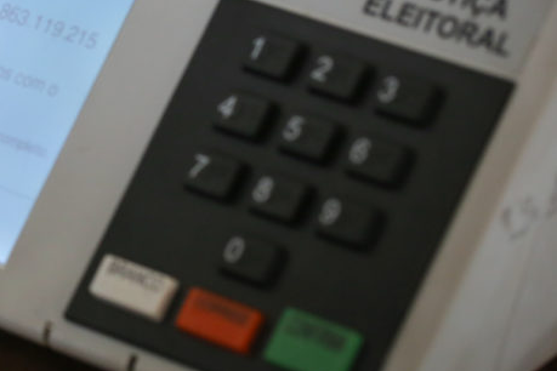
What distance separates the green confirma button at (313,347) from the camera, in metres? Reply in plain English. The green confirma button at (313,347) has a depth from the camera of 0.620 m.
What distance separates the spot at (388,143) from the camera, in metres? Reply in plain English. The spot at (388,143) has a depth from the camera of 0.633 m.
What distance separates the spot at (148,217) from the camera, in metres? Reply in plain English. The spot at (148,217) has a depth from the camera of 0.651 m.
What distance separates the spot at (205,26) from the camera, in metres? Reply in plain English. The spot at (205,26) has a depth from the camera of 0.666 m.
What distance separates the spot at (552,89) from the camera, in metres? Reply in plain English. The spot at (552,89) has a depth from the camera of 0.619 m.
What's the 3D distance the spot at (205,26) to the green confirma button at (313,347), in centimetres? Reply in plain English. The estimated distance from the green confirma button at (313,347) to the spot at (205,26) is 11.1 cm.
